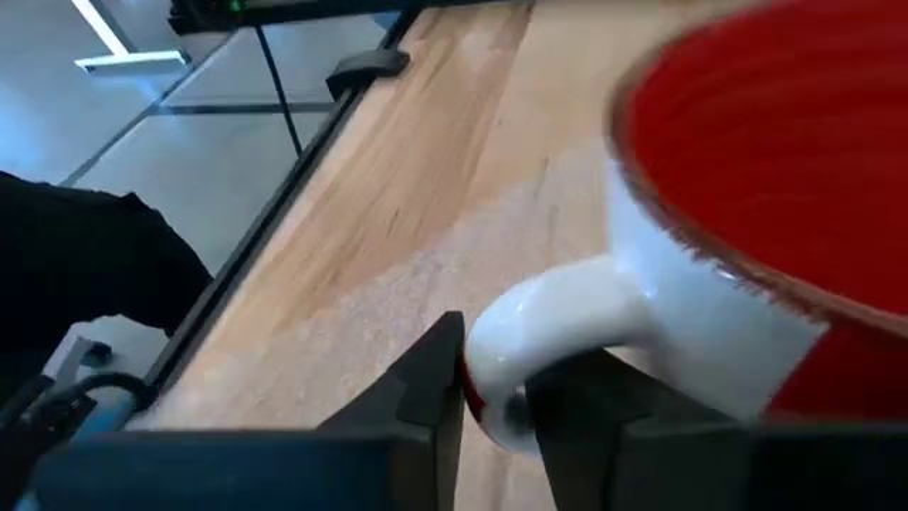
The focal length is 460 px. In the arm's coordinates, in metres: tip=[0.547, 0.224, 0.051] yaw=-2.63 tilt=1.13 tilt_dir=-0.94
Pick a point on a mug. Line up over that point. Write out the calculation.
Mug: pixel (745, 283)
Where the gripper would land: (528, 439)
Offset right in the image ≈ 0.041 m
Offset up in the image ≈ -0.019 m (as if seen from straight overhead; perspective puts the point's pixel above the landing spot)
Image right, in the arm's axes = (cos(yaw), sin(yaw)) = (cos(-2.63), sin(-2.63)) = (-0.872, -0.490)
Image up, in the arm's axes = (-sin(yaw), cos(yaw)) = (0.490, -0.872)
Move = offset right × image right + offset up × image up = 0.041 × (-0.872, -0.490) + (-0.019) × (0.490, -0.872) = (-0.045, -0.004) m
New position = tip + move = (0.547, 0.224) + (-0.045, -0.004) = (0.502, 0.220) m
Length of the move = √((-0.045)² + (-0.004)²) = 0.045 m
Lined up to begin with (within 0.02 m)? 0.045 ≥ 0.02, so no
